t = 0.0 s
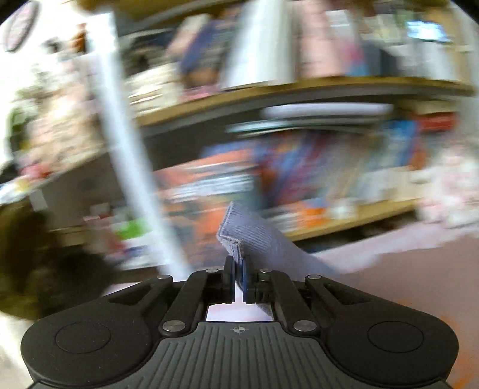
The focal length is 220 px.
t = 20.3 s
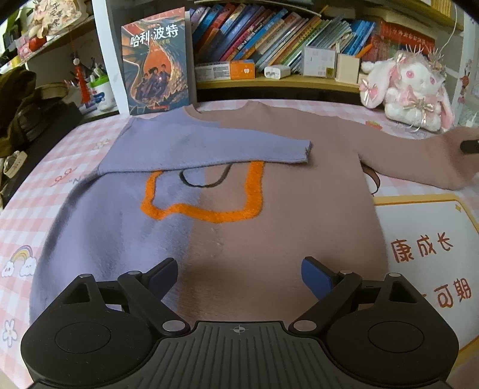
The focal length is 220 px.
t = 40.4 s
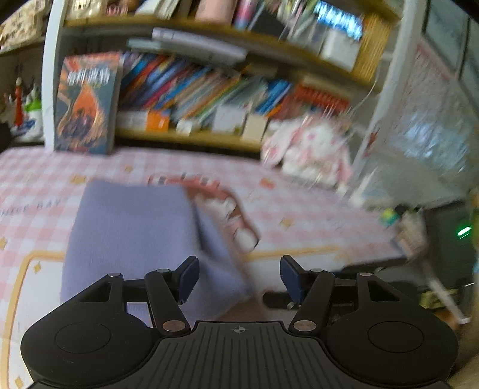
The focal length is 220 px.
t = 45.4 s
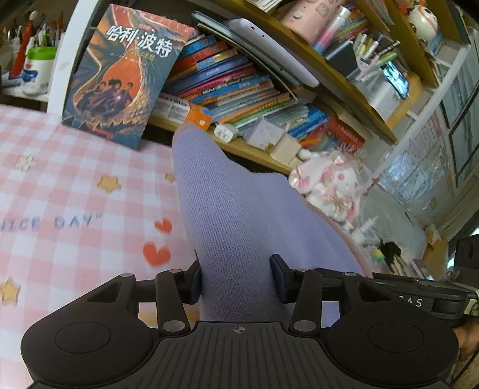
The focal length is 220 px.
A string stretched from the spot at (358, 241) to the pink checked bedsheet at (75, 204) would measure 682 millimeters.
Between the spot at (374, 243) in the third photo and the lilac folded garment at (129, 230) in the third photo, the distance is 453 millimeters.
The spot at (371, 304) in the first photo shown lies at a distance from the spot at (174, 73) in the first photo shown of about 430 millimeters.
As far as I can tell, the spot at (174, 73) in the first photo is 346 millimeters from the camera.
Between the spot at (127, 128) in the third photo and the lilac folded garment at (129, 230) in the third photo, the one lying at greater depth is the spot at (127, 128) in the third photo.
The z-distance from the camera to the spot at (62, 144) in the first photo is 338 millimeters.
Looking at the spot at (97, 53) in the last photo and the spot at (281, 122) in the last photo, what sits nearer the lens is the spot at (97, 53) in the last photo.
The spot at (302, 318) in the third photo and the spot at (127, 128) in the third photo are 561 millimeters apart.
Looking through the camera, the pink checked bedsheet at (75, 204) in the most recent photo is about 217 millimeters away.
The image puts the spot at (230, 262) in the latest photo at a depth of 121 millimeters.
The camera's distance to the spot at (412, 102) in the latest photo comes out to 555 millimeters.
